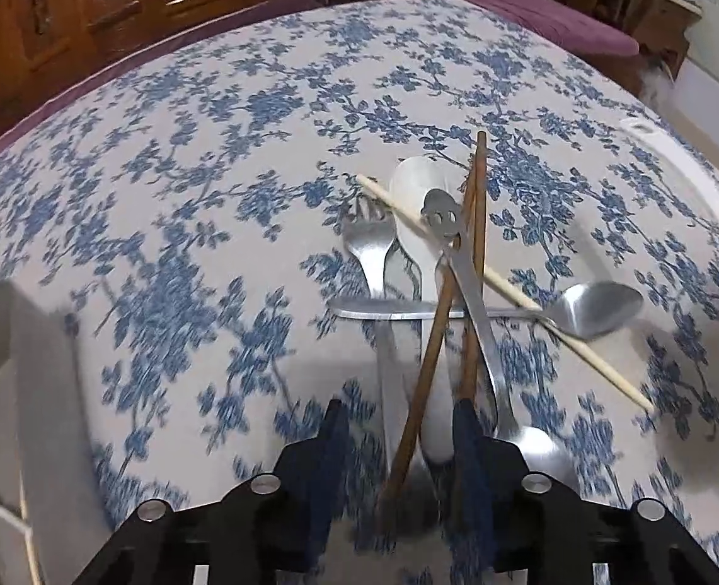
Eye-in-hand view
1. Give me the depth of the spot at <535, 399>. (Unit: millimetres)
152 millimetres
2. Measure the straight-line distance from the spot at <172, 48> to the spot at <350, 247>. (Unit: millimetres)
919 millimetres
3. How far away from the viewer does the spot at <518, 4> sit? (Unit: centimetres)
76.9 centimetres
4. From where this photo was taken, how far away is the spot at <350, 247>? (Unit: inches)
7.4 inches
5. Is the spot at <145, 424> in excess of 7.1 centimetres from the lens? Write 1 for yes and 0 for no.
1
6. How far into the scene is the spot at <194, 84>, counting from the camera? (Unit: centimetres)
34.1 centimetres
